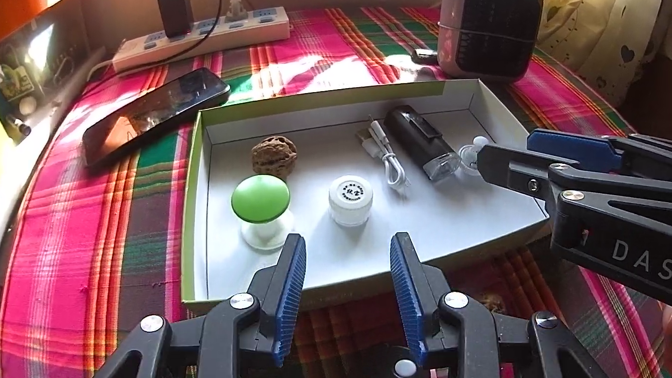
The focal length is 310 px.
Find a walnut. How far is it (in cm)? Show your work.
Position in the image: (273, 154)
Edge pixels: (251, 151), (295, 160)
Size in the image = √((295 − 251)² + (160 − 151)²) = 45 px
Physical size ≈ 3.0 cm
Distance from the camera = focal length × physical size ÷ size in the image = 310 × 3.0 ÷ 45 = 20.7 cm
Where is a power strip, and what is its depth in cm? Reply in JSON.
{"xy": [265, 26], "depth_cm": 35.6}
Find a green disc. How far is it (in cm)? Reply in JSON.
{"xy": [259, 199], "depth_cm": 16.0}
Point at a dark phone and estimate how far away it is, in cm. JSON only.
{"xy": [173, 102], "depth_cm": 25.7}
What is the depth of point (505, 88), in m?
0.317
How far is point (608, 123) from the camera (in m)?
0.297
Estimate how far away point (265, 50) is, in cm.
35.1
